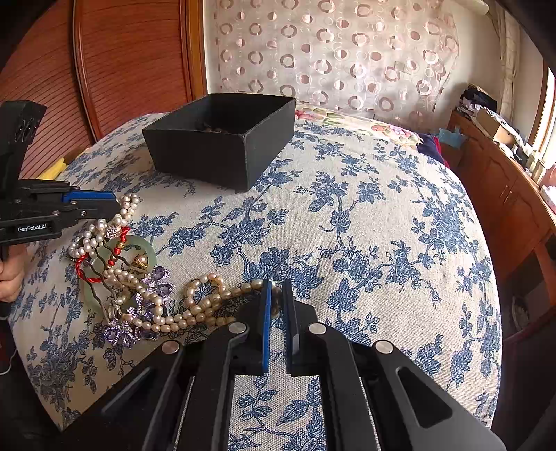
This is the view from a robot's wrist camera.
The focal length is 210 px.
In the comparison between the spot at pixel (191,339) and the spot at pixel (123,179), the closer to the camera is the spot at pixel (191,339).
In the real scene, the spot at pixel (191,339) and the spot at pixel (123,179) are separated by 217 mm, point to point.
A string stretched from the spot at pixel (455,205) to the spot at pixel (374,194) would measure 122 mm.
From where the picture was taken, the spot at pixel (404,255) is about 148 mm away.
Of the spot at pixel (244,347) and the spot at pixel (374,194), the one sitting further away is the spot at pixel (374,194).
Between the spot at pixel (455,205) and the spot at pixel (257,380), the more distant from the lens is the spot at pixel (455,205).
The estimated distance from the spot at pixel (404,255) to the spot at pixel (244,347) is 139 mm.
